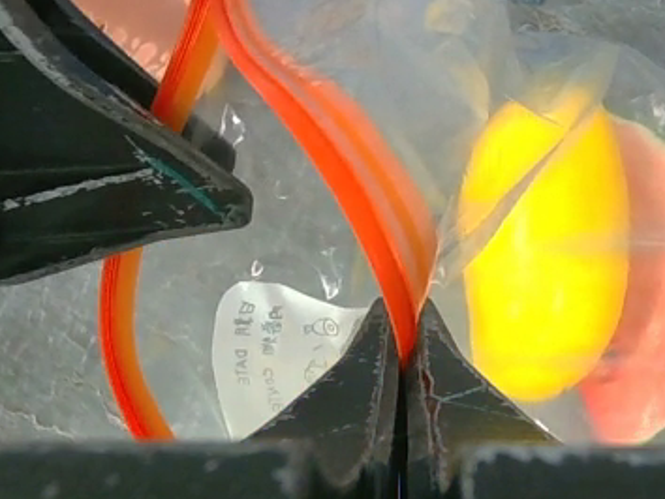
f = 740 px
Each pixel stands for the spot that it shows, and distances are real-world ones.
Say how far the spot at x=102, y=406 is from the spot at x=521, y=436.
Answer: 40.2 cm
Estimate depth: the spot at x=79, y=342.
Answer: 45.8 cm
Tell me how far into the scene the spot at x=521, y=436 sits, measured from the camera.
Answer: 7.9 cm
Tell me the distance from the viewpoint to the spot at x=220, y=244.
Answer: 41.1 cm
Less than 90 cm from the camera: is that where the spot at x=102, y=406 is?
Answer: Yes
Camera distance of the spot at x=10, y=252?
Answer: 19.8 cm
